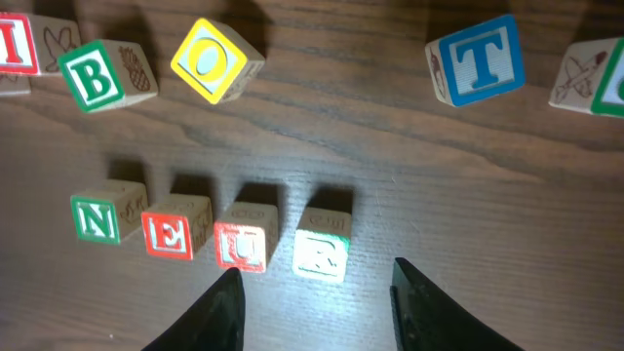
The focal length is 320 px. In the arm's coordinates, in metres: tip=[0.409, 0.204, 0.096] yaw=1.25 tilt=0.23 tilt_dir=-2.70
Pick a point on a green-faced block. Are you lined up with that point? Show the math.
Green-faced block: at (324, 228)
Spot straight below the gripper: (336, 188)
Error right in the image: about -0.004 m
Error up in the image: about -0.016 m
Image right, in the arm's axes = (cos(yaw), sin(yaw)) = (cos(1.25), sin(1.25)) = (0.315, 0.949)
Image up, in the arm's axes = (-sin(yaw), cos(yaw)) = (-0.949, 0.315)
Move = error right * image right + error up * image up = -0.004 * (0.315, 0.949) + (-0.016) * (-0.949, 0.315) = (0.014, -0.009) m
New position = tip + move = (0.409, 0.204) + (0.014, -0.009) = (0.423, 0.195) m
Length of the move = sqrt(0.014^2 + (-0.009)^2) = 0.017 m
Lined up (within 0.02 m)? 0.017 < 0.02, so yes
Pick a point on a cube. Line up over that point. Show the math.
Cube: at (475, 57)
Spot straight below the gripper: (336, 188)
Error right in the image: about 0.060 m
Error up in the image: about 0.071 m
Image right, in the arm's axes = (cos(yaw), sin(yaw)) = (cos(1.25), sin(1.25)) = (0.315, 0.949)
Image up, in the arm's axes = (-sin(yaw), cos(yaw)) = (-0.949, 0.315)
Move = error right * image right + error up * image up = 0.060 * (0.315, 0.949) + 0.071 * (-0.949, 0.315) = (-0.048, 0.079) m
New position = tip + move = (0.409, 0.204) + (-0.048, 0.079) = (0.361, 0.283) m
Length of the move = sqrt((-0.048)^2 + 0.079^2) = 0.092 m
Lined up to begin with (within 0.02 m)? 0.092 >= 0.02, so no
